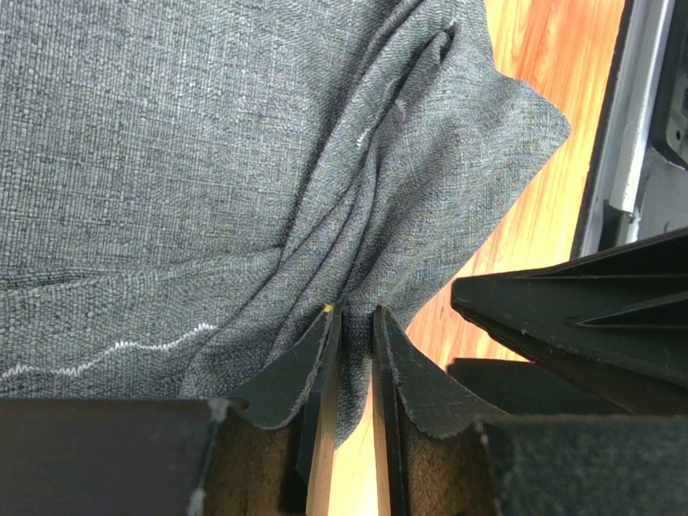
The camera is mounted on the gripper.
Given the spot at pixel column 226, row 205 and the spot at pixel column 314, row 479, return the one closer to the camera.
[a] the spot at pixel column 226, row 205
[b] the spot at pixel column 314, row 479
[b] the spot at pixel column 314, row 479
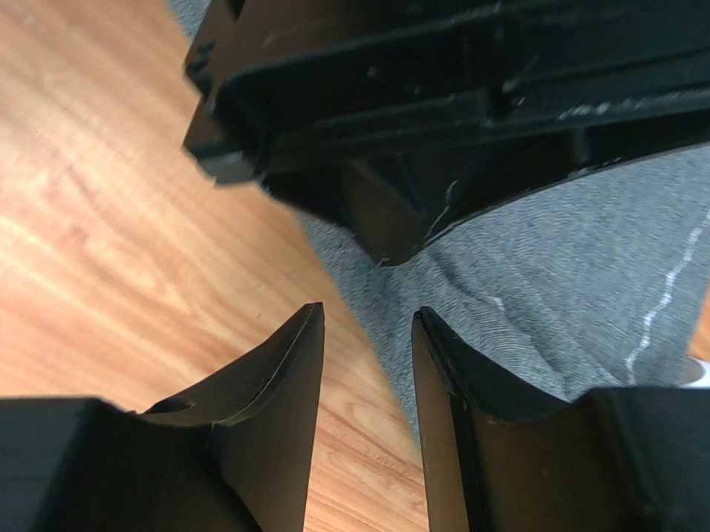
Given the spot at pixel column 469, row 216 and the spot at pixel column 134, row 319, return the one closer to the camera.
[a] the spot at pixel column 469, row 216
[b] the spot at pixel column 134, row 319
[a] the spot at pixel column 469, row 216
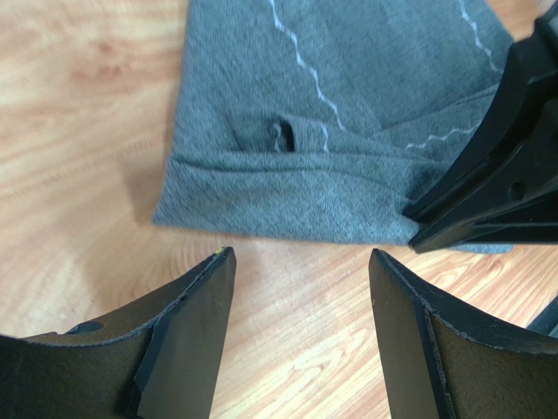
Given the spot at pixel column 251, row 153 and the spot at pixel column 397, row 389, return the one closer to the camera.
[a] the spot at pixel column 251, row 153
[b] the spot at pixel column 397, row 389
[b] the spot at pixel column 397, row 389
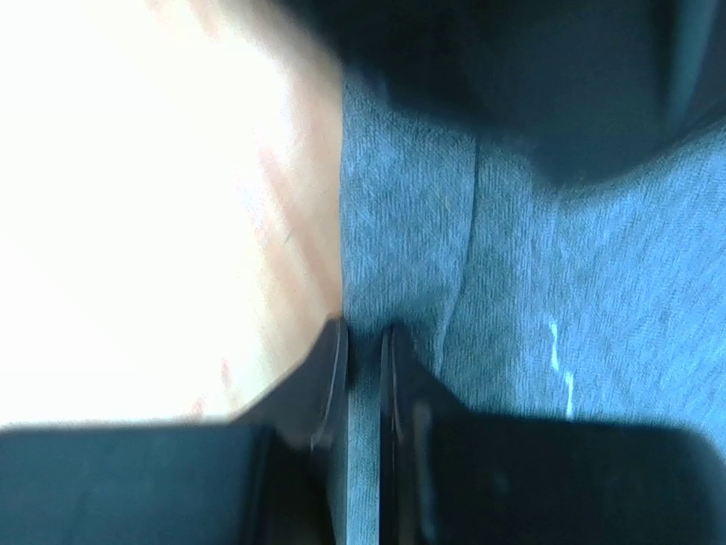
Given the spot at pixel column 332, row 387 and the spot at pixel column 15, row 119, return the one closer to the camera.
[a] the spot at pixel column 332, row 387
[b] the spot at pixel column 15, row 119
[a] the spot at pixel column 332, row 387
